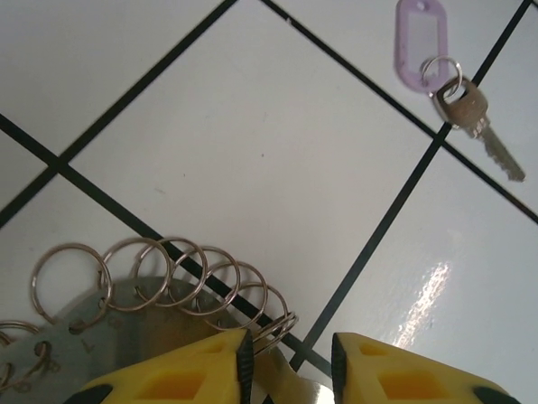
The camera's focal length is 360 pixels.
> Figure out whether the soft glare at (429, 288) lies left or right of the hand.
right
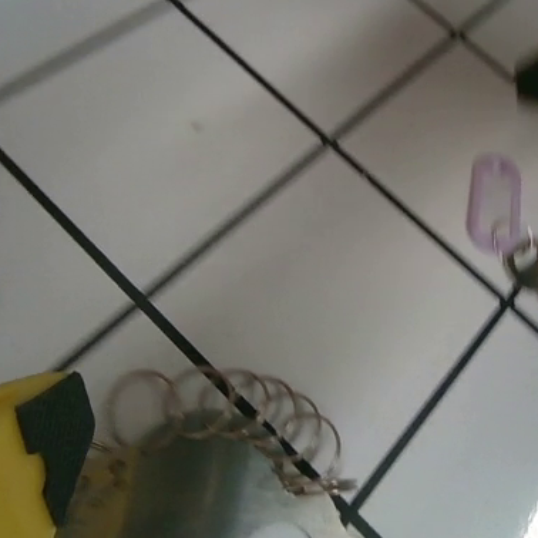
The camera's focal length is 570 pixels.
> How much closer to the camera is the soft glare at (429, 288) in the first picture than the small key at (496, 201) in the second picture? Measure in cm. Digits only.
12
